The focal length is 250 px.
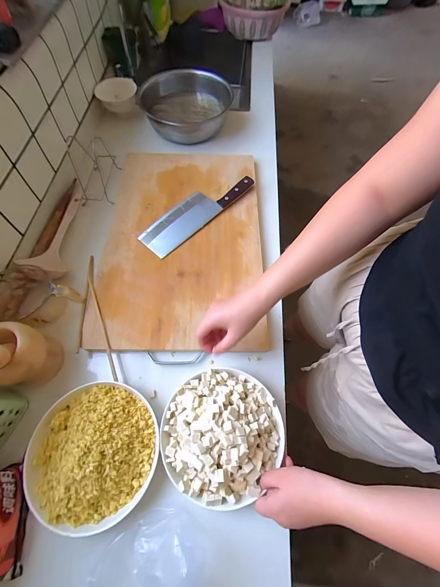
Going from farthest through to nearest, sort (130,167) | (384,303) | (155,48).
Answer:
(155,48)
(130,167)
(384,303)

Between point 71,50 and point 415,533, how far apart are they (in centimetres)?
112.0

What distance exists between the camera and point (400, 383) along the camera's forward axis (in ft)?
1.000

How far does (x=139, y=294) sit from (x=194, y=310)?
0.122 metres

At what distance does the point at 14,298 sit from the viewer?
499mm

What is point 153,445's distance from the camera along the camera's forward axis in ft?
1.330

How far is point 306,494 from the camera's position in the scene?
325mm

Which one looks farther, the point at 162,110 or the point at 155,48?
the point at 155,48

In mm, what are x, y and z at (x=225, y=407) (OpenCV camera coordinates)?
(9, 187, 404)

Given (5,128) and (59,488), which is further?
(5,128)

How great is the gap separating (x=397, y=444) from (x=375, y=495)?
8.8cm

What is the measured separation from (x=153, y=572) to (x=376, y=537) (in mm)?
289

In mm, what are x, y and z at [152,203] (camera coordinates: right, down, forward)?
(-171, -227, 623)

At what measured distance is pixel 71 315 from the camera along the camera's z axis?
1.630 feet

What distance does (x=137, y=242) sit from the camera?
564mm

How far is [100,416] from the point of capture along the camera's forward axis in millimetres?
392

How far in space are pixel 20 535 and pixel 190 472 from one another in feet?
0.844

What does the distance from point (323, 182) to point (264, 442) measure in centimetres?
185.1

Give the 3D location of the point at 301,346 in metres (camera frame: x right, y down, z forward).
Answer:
(0.244, 0.158, 0.737)

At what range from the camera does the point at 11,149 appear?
529 mm

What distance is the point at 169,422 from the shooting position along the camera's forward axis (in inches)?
16.26

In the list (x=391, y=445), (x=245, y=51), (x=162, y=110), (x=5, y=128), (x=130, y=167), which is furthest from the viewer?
(x=245, y=51)

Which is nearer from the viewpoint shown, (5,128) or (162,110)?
(5,128)
